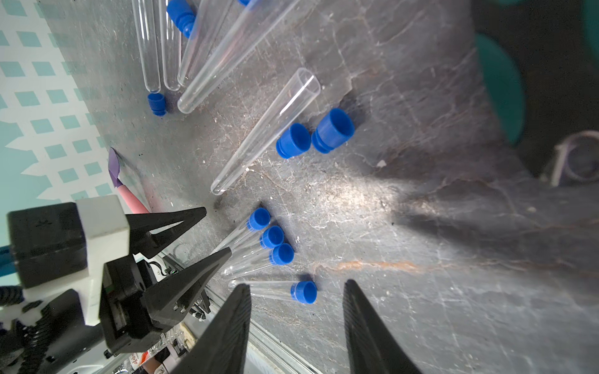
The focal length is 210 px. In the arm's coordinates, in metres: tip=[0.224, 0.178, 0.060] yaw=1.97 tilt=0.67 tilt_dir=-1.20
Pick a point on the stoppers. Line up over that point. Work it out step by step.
Stoppers: pixel (333, 129)
Where the gripper would land: (349, 235)
Error right in the picture ~ -0.007 m
Error up in the picture ~ 0.065 m
Picture right, in the arm's axes = (cos(yaw), sin(yaw)) = (cos(1.97), sin(1.97)) = (-0.389, 0.921)
Picture up, in the arm's axes = (-sin(yaw), cos(yaw)) = (-0.921, -0.389)
Move = error right * picture right + error up * picture up = -0.007 * (-0.389, 0.921) + 0.065 * (-0.921, -0.389) = (-0.057, -0.032) m
Goal = tip + move = (0.224, 0.178) + (-0.057, -0.032) = (0.167, 0.146) m
Distance to move = sqrt((-0.057)**2 + (-0.032)**2) = 0.065 m
Lined up before moving (within 0.02 m)? 0.065 >= 0.02, so no
